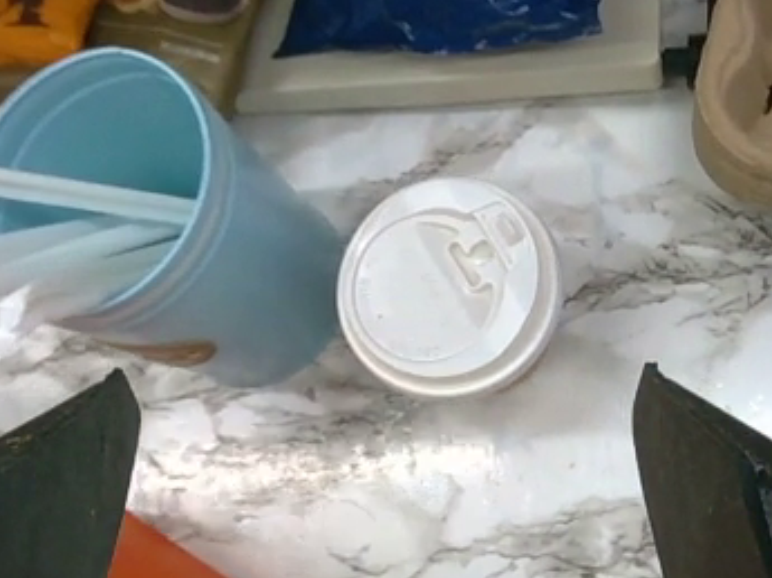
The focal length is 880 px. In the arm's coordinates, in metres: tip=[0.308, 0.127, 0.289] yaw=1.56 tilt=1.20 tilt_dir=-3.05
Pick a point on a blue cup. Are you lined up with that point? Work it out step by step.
Blue cup: pixel (236, 305)
Spot straight below the gripper: (559, 511)
Gap right in the picture ≈ -0.116 m
Gap up in the picture ≈ 0.079 m
Picture right, in the arm's axes = (cos(yaw), sin(yaw)) = (cos(1.56), sin(1.56)) = (0.011, 1.000)
Picture up, in the arm's axes = (-sin(yaw), cos(yaw)) = (-1.000, 0.011)
Move = gap right * picture right + gap up * picture up = -0.116 * (0.011, 1.000) + 0.079 * (-1.000, 0.011) = (-0.080, -0.115) m
Goal = tip + move = (0.308, 0.127) + (-0.080, -0.115) = (0.228, 0.012) m
Distance to move = sqrt((-0.080)^2 + (-0.115)^2) = 0.140 m
Lined up (within 0.02 m)? 0.140 >= 0.02, so no
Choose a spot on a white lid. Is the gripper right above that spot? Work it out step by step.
White lid: pixel (448, 283)
Spot straight below the gripper: (559, 511)
Gap right in the picture ≈ -0.027 m
Gap up in the picture ≈ 0.080 m
Picture right, in the arm's axes = (cos(yaw), sin(yaw)) = (cos(1.56), sin(1.56)) = (0.011, 1.000)
Picture up, in the arm's axes = (-sin(yaw), cos(yaw)) = (-1.000, 0.011)
Move = gap right * picture right + gap up * picture up = -0.027 * (0.011, 1.000) + 0.080 * (-1.000, 0.011) = (-0.080, -0.026) m
Goal = tip + move = (0.308, 0.127) + (-0.080, -0.026) = (0.228, 0.101) m
Distance to move = sqrt((-0.080)^2 + (-0.026)^2) = 0.084 m
Lined up (within 0.02 m)? 0.084 >= 0.02, so no
